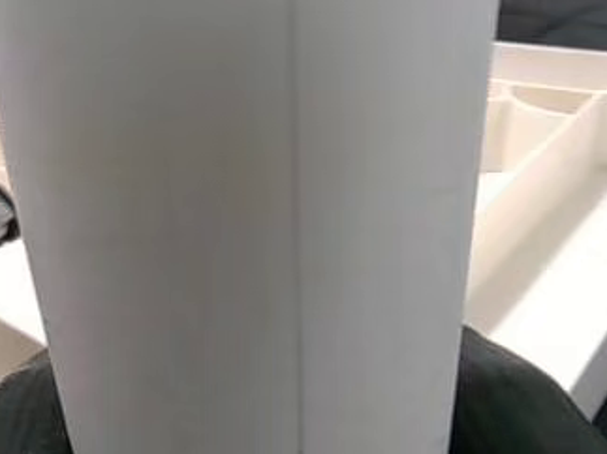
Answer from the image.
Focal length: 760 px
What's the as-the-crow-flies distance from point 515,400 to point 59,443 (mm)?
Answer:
41 mm
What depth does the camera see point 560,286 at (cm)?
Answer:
31.0 cm
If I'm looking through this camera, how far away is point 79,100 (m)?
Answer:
0.052 m
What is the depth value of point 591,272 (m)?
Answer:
0.315 m
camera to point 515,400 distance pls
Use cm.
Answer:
7.1 cm
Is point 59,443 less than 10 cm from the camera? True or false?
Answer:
true
